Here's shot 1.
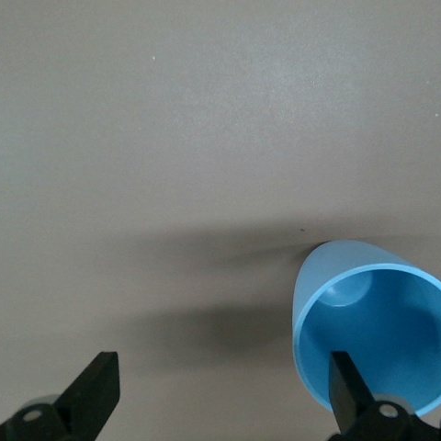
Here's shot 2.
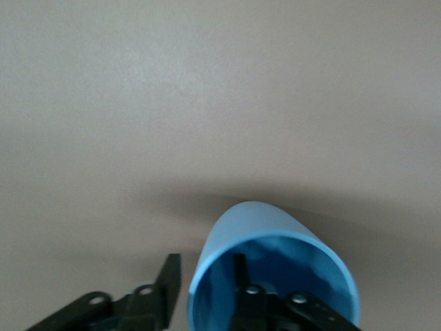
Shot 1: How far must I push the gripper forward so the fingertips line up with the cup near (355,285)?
0.087 meters.
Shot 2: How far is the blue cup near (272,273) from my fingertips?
My estimate: 0.063 meters.
